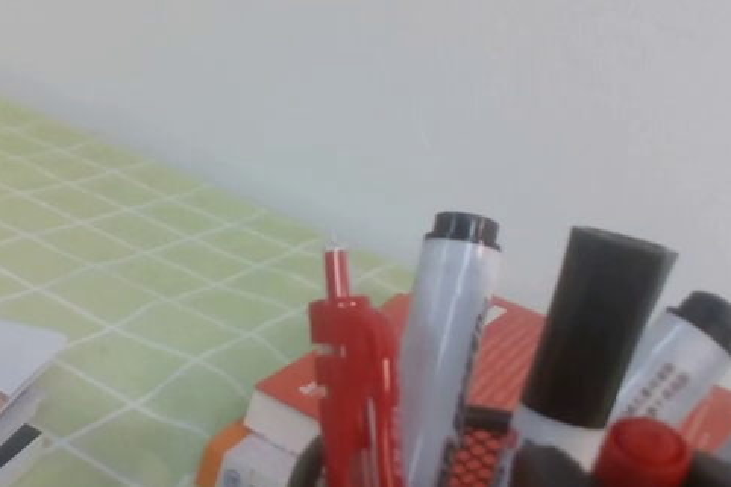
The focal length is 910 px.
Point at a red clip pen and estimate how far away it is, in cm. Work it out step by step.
Pixel: (363, 431)
Edge pixels: (319, 418), (396, 411)
Span in pixels = √((396 - 319)² + (418 - 411)²) = 77 px
Real span ≈ 1.4 cm
Depth = focal length · real span / span in pixels = 910 · 1.4 / 77 = 16.5 cm
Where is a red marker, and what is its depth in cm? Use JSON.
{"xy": [642, 457], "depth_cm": 11.0}
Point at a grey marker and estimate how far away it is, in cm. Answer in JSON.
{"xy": [446, 355], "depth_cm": 17.3}
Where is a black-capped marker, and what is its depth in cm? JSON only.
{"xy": [590, 331], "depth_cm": 14.7}
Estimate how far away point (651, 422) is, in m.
0.115
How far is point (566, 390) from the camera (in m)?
0.151
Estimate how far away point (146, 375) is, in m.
0.374
